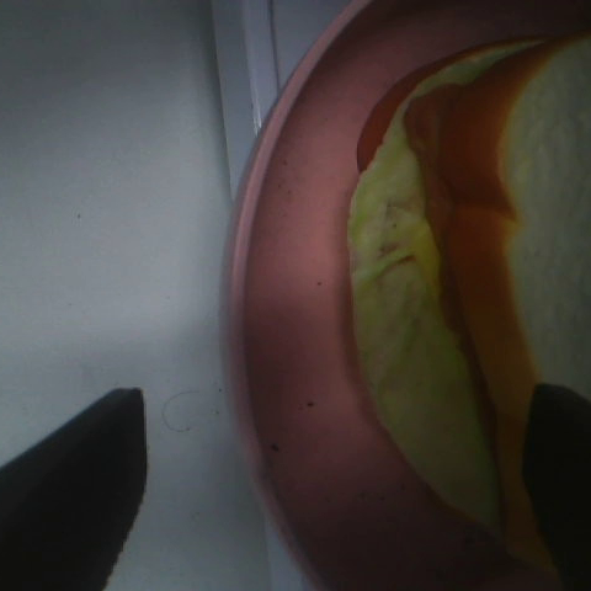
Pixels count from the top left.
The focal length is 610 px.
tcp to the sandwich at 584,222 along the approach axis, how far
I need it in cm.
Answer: I'd say 5.3 centimeters.
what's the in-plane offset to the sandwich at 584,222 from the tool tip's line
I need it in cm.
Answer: Needs 6.5 centimeters to the right and 2.7 centimeters up to point at the sandwich at 584,222.
